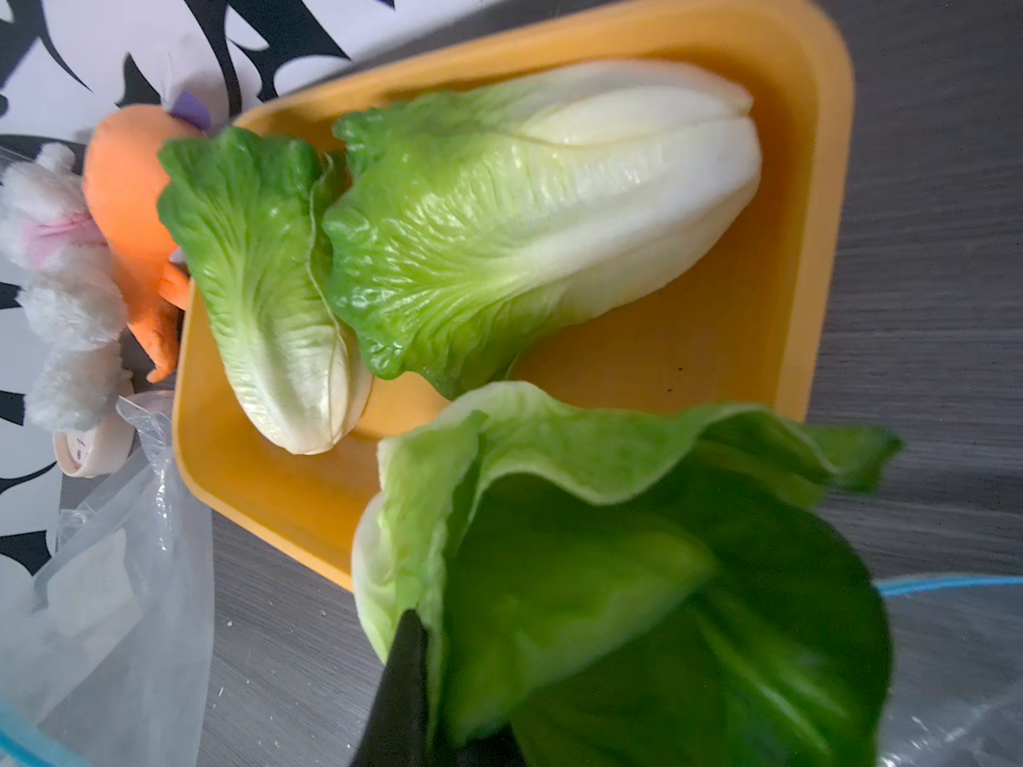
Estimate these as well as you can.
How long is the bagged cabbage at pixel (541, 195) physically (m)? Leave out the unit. 0.169
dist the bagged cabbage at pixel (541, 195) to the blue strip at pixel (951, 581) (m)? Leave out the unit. 0.198
